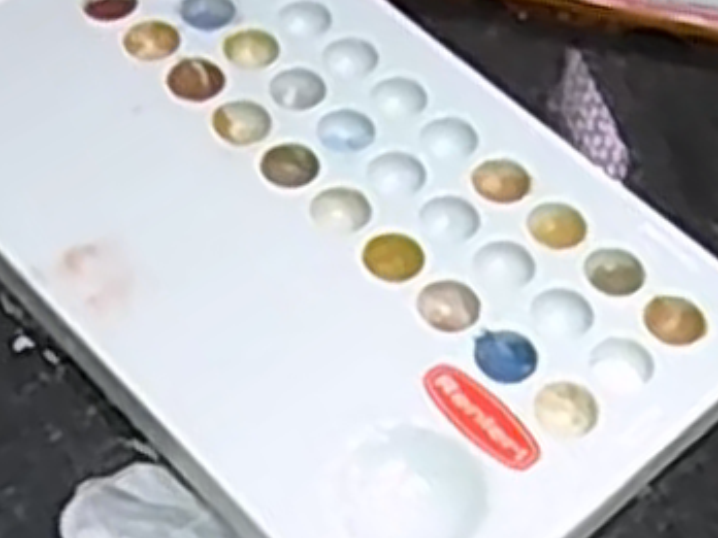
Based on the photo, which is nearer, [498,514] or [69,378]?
[498,514]

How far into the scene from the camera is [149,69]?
0.957 feet

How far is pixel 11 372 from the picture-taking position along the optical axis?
0.859ft

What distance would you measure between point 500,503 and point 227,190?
7.7 centimetres

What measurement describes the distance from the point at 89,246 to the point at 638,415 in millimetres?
96

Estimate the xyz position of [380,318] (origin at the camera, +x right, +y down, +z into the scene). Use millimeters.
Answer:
(4, 8, 259)

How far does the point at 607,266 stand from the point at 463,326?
29mm

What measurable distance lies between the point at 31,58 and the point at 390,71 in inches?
2.67

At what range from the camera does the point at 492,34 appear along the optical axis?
0.316 meters

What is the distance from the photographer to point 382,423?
246 millimetres

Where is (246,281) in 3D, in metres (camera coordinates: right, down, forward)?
(-0.019, 0.002, 0.264)

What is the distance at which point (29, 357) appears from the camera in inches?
10.39

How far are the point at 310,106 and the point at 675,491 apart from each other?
9.7 centimetres

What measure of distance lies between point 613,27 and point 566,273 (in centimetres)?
7.3

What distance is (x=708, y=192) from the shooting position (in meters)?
0.291

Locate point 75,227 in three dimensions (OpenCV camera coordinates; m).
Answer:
(-0.049, -0.007, 0.266)

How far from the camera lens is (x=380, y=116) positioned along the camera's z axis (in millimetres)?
287

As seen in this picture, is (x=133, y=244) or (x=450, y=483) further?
(x=133, y=244)

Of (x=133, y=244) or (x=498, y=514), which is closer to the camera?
(x=498, y=514)

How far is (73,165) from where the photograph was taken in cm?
27.5

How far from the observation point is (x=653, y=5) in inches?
12.25
